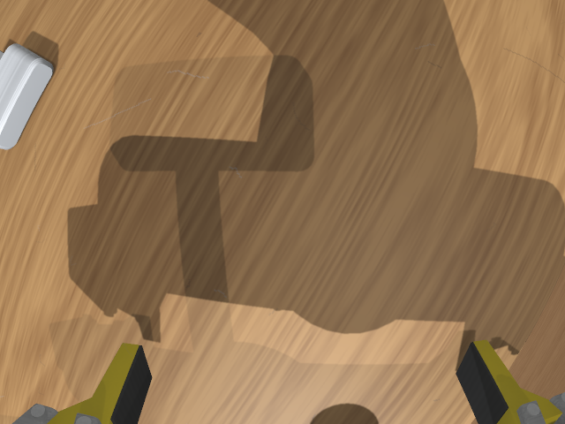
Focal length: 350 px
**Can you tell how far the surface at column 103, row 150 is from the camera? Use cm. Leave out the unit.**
12.1

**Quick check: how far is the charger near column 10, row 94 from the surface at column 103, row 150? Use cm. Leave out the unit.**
5.2

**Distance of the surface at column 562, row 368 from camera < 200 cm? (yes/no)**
yes

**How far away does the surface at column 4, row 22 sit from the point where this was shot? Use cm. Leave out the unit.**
12.7

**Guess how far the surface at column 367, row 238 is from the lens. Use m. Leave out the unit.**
0.114

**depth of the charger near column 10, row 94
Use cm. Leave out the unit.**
10.9

